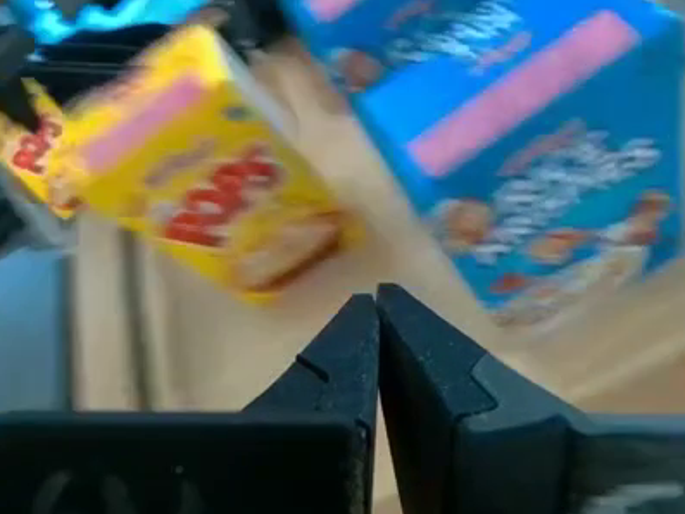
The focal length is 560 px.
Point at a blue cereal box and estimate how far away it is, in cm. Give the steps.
Position in the image: (523, 123)
Edge pixels: (420, 215), (683, 69)
Size in pixels = √((683 - 420)² + (215 - 69)²) = 301 px
Actual size ≈ 7.0 cm
Depth = focal length · actual size / size in pixels = 560 · 7.0 / 301 = 13.0 cm
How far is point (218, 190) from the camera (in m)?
0.230
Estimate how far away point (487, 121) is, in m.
0.128
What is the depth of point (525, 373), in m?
0.215
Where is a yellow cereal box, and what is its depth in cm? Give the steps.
Position in the image: (185, 168)
Edge pixels: (140, 231), (275, 126)
Size in pixels = √((275 - 140)² + (231 - 126)²) = 171 px
Actual size ≈ 7.1 cm
Depth = focal length · actual size / size in pixels = 560 · 7.1 / 171 = 23.3 cm
